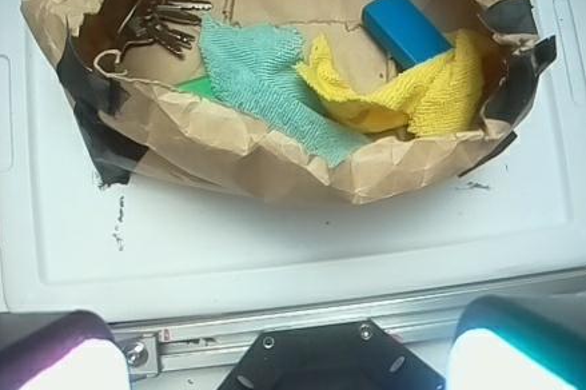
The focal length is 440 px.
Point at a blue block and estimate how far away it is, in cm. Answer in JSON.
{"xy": [398, 26], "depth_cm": 27.8}
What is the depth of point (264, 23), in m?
0.304
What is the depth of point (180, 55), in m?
0.299
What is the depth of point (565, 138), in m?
0.288
